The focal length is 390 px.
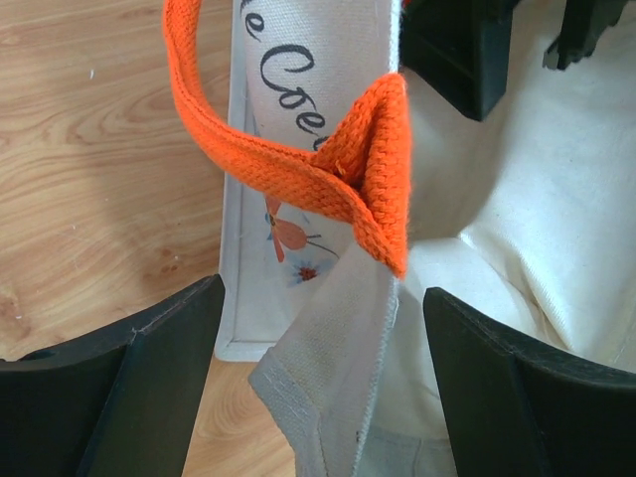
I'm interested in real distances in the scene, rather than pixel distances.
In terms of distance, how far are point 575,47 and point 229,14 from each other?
243 millimetres

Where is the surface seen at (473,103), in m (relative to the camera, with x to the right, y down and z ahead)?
(0.069, -0.064, 0.178)

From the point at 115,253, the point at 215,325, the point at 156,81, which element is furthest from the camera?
the point at 156,81

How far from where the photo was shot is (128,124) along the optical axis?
258mm

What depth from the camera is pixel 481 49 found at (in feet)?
0.478

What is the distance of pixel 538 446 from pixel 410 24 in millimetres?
180

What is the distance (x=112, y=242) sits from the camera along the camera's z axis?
244 millimetres

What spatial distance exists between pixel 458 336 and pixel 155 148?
0.233 metres

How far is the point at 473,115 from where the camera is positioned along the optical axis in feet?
0.584

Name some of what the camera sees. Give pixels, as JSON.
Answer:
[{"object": "orange handle", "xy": [298, 169]}]

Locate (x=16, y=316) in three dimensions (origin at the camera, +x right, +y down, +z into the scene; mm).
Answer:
(-177, 43, 221)

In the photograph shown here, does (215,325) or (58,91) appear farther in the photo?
(58,91)

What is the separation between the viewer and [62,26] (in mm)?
253

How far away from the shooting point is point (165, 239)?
0.255m

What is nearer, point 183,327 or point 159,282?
point 183,327

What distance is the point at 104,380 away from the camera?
7.0cm

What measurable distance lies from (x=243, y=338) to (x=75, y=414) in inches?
7.96

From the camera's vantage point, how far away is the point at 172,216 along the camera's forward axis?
0.259 meters
